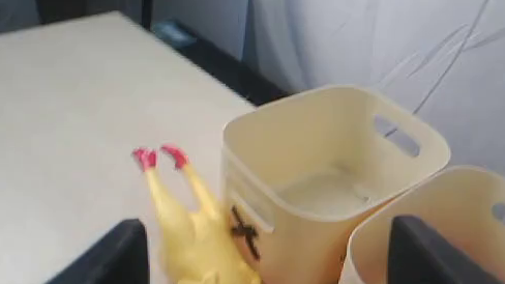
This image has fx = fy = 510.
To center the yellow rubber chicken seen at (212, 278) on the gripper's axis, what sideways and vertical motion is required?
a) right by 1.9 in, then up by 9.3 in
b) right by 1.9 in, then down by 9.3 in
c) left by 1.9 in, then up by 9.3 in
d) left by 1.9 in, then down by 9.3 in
d
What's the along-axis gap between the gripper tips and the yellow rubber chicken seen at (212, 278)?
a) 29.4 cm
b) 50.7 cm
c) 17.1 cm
a
